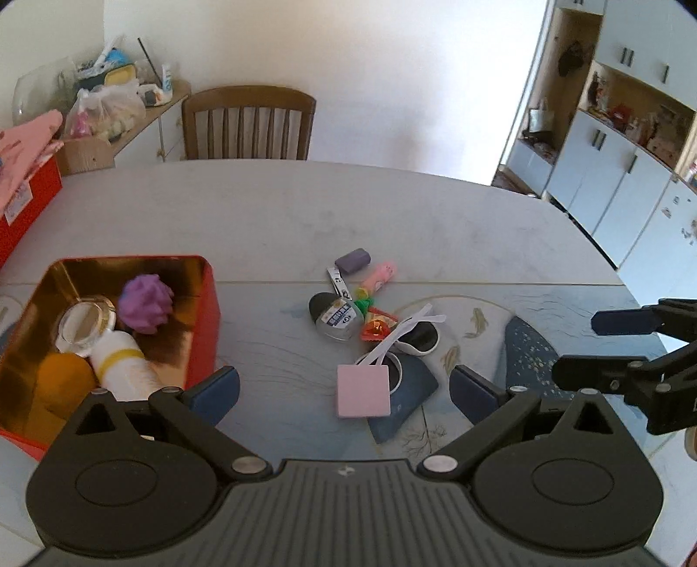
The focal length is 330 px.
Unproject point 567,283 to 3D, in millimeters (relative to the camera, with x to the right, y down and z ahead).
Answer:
(345, -12, 422)

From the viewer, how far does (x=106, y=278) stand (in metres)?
0.255

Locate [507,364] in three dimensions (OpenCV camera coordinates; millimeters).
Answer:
(167, 76, 301)

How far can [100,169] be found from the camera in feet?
1.573

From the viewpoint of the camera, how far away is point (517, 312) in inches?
14.10

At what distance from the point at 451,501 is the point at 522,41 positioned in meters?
1.468

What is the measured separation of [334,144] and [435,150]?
0.416m

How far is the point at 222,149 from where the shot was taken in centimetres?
102.5

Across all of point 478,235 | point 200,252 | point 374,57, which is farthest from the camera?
point 374,57

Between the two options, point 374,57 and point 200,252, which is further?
point 374,57

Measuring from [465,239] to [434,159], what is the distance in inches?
37.27

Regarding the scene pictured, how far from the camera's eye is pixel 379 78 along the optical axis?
3.215 ft

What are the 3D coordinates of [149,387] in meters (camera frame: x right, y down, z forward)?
(-0.131, 0.064, 0.183)

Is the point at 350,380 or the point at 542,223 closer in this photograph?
the point at 350,380

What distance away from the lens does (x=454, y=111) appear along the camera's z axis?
1.094 m

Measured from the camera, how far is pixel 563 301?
1.274 feet

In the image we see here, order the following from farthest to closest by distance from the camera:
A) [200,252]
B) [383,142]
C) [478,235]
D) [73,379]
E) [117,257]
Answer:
[383,142] → [478,235] → [200,252] → [117,257] → [73,379]

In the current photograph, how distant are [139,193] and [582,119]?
2.748m

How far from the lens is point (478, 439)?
66 mm

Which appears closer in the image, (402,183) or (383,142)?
(402,183)

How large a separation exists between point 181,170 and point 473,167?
121.4 cm

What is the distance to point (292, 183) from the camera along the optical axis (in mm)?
487

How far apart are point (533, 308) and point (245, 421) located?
35.6 centimetres
